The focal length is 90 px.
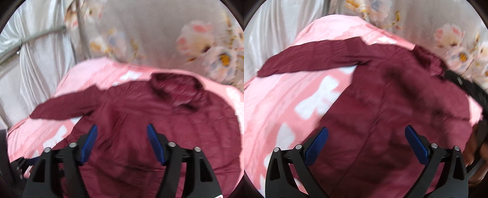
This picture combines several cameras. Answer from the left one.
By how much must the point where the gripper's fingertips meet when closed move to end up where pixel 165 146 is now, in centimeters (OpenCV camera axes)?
(3.7, 0.3, -5.9)

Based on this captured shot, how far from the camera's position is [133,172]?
0.456 ft

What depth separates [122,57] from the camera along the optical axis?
0.532 m

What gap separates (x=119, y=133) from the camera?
22.1 cm

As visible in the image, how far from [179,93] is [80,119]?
35.4cm

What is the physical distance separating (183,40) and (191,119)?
31.7 cm

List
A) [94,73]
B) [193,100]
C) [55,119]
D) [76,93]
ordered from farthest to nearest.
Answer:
[94,73], [76,93], [55,119], [193,100]

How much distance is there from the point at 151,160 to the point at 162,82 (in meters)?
0.286

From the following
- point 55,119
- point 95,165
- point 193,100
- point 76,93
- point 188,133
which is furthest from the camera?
point 76,93

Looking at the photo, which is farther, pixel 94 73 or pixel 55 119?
pixel 94 73

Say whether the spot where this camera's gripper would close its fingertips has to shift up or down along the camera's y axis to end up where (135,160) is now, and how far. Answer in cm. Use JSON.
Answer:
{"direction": "down", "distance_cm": 7.7}

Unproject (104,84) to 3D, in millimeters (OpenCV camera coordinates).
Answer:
(-89, -90, 449)

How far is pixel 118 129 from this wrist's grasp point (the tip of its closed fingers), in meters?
0.108

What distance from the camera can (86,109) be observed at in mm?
313

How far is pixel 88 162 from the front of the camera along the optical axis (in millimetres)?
164

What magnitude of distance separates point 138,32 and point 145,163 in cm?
49.0

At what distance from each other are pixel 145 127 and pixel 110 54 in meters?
0.516

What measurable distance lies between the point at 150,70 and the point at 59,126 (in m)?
0.495

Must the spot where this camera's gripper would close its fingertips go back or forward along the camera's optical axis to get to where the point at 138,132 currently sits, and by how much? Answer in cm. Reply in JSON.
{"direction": "forward", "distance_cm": 8.4}

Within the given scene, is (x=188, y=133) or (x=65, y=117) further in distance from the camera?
(x=65, y=117)

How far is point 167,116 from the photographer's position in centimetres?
24.0

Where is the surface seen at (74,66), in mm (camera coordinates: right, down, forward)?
(-337, -255, 572)

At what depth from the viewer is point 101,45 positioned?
20.37 inches

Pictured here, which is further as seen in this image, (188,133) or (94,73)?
(94,73)

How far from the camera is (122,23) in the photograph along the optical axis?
0.345m

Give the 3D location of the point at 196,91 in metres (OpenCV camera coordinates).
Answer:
(0.265, -0.039, 0.262)

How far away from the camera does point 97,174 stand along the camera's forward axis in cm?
13.8
